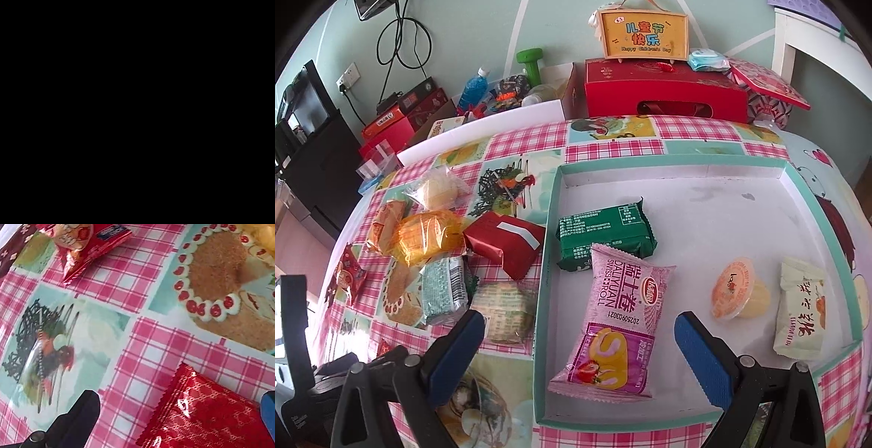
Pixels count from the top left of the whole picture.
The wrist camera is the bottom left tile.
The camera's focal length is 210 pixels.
Which one is more in the foreground, pixel (243, 365) or the tablecloth near (118, 278)?
(a) pixel (243, 365) (b) the tablecloth near (118, 278)
Answer: (a) pixel (243, 365)
In this picture, how far from the camera is pixel (113, 357)?
(a) 4 cm (b) 7 cm (c) 15 cm
Answer: (c) 15 cm
Please tell me the depth of pixel (256, 318) as seen from the camera.
(a) 5 cm (b) 13 cm (c) 3 cm (d) 8 cm
Answer: (b) 13 cm
Of pixel (257, 331) and pixel (161, 303), which lies nearer to the camera?
(a) pixel (257, 331) (b) pixel (161, 303)
Answer: (a) pixel (257, 331)
Depth ordering question: pixel (110, 338) in front of pixel (264, 323) relative to the camera?
(a) No (b) Yes
Answer: (a) No
